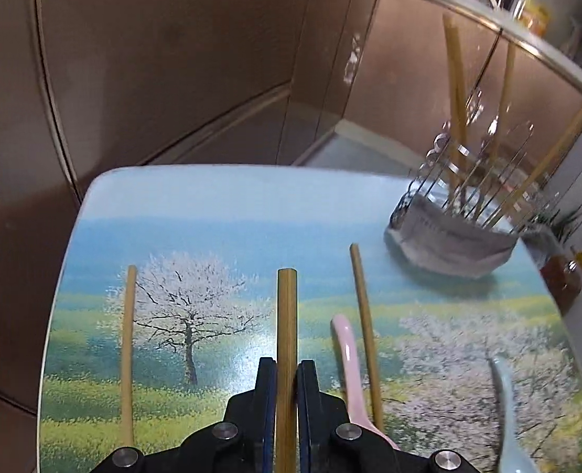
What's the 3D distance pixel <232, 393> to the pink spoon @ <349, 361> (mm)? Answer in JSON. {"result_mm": 96}
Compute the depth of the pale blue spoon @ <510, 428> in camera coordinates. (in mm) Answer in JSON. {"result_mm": 217}
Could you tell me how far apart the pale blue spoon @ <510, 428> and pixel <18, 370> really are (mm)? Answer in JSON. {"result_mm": 570}
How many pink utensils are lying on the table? There is one pink utensil on the table.
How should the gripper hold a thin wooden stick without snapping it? Grip gently near its middle.
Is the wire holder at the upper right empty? No, the wire holder has several wooden sticks standing in it.
